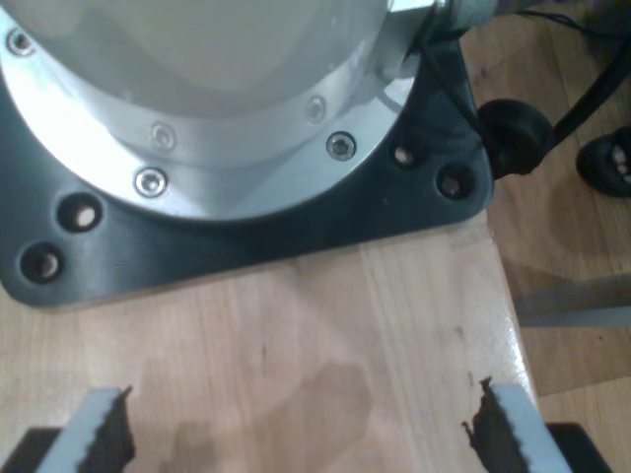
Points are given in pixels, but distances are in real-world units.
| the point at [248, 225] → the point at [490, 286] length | 76 millimetres. |
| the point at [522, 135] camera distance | 182 millimetres. |
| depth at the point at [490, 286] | 185 millimetres. |
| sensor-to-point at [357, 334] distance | 179 millimetres. |
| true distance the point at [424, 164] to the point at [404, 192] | 11 millimetres. |
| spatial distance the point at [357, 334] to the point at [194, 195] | 62 millimetres. |
